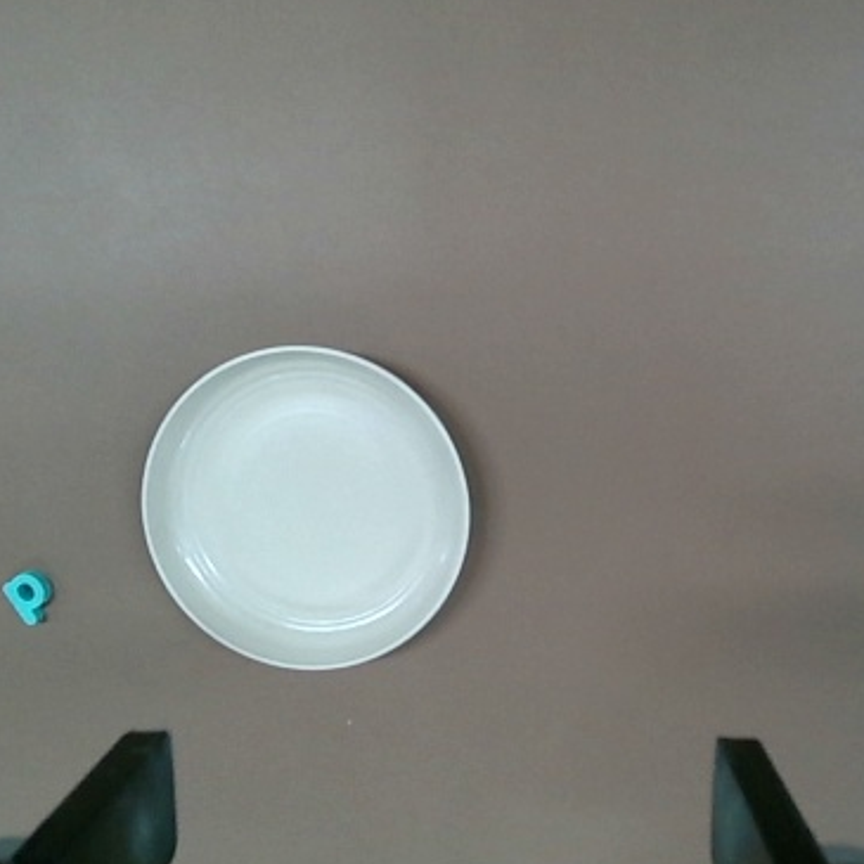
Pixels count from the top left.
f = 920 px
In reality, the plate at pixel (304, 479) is 196 millimeters wide.
